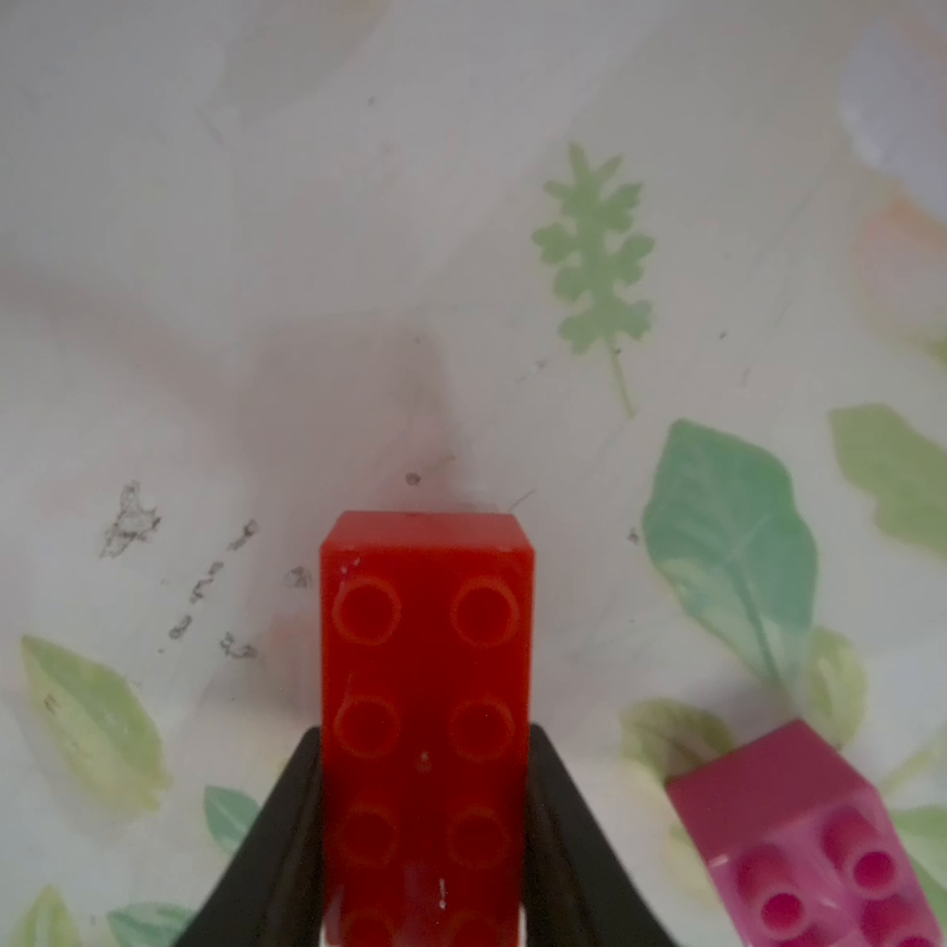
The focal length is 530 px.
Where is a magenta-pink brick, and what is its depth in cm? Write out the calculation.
Pixel: (784, 817)
Edges: (724, 902), (890, 822)
Size in the image = sqrt((890 - 724)^2 + (902 - 822)^2) = 184 px
Real size ≈ 3.1 cm
Depth = focal length * real size / size in the image = 530 * 3.1 / 184 = 8.9 cm
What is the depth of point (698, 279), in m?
0.102
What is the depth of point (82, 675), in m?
0.116
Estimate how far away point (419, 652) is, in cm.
7.7
